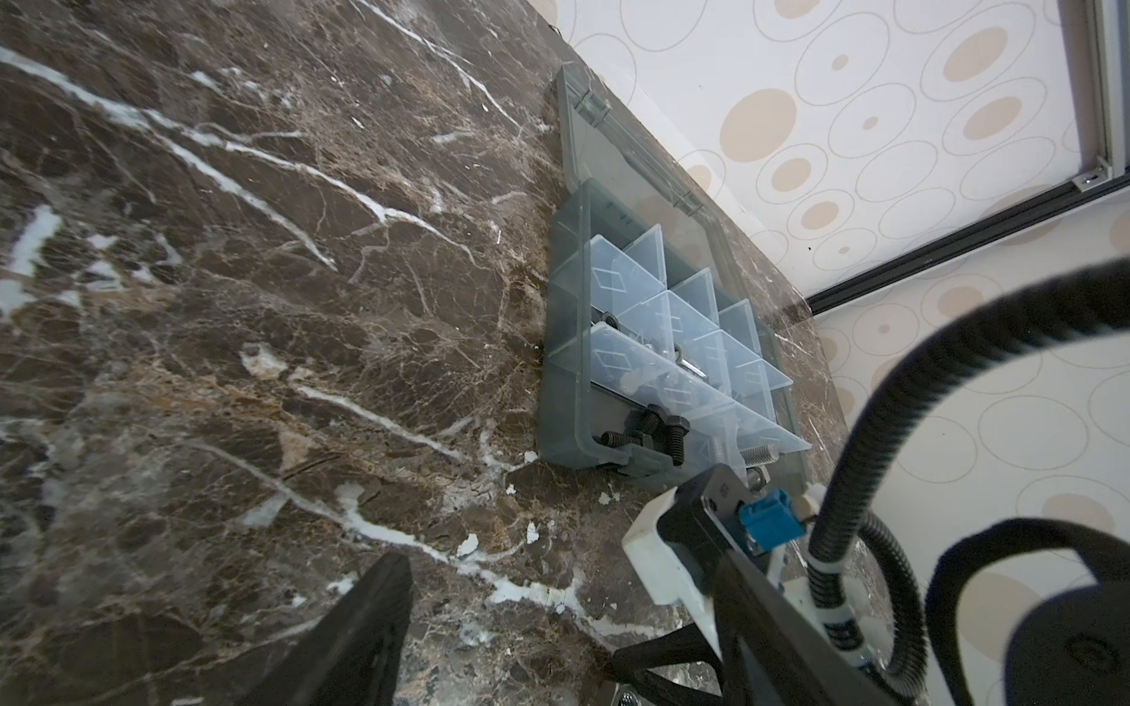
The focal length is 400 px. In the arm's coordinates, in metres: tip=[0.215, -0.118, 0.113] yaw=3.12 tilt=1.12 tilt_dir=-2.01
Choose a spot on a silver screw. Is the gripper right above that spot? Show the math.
Silver screw: pixel (760, 453)
Spot straight below the gripper: (386, 585)
Error right in the image ≈ 0.285 m
Error up in the image ≈ 0.092 m
Image right, in the arm's axes = (cos(yaw), sin(yaw)) = (cos(3.12), sin(3.12)) = (-1.000, 0.022)
Image up, in the arm's axes = (-sin(yaw), cos(yaw)) = (-0.022, -1.000)
Move = error right × image right + error up × image up = 0.285 × (-1.000, 0.022) + 0.092 × (-0.022, -1.000) = (-0.287, -0.086) m
Target = tip + move = (0.215, -0.118) + (-0.287, -0.086) = (-0.072, -0.204) m
Distance to move = √((-0.287)² + (-0.086)²) = 0.300 m
Lined up (within 0.02 m)? 0.300 ≥ 0.02, so no
